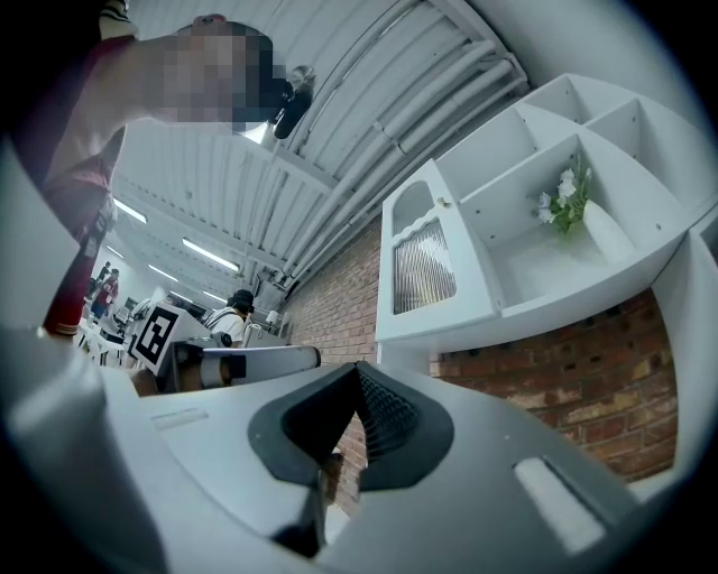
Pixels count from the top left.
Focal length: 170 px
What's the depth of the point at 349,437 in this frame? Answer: 26.5 in
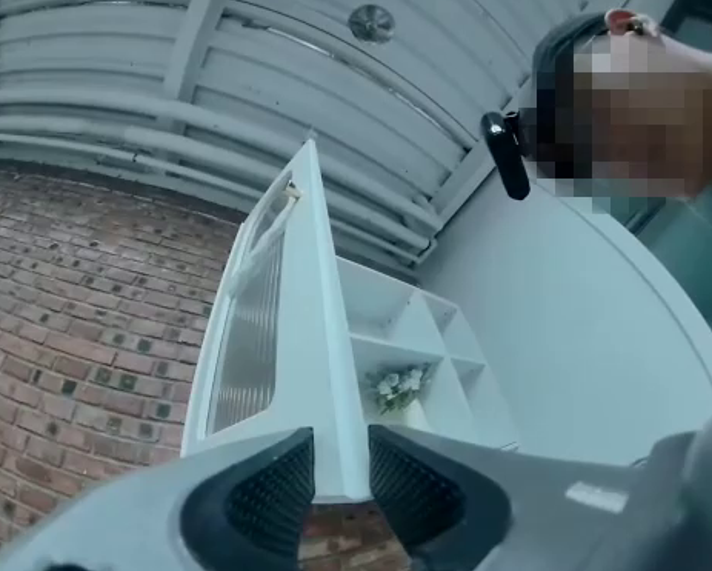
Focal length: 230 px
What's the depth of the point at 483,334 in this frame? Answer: 50.0 in
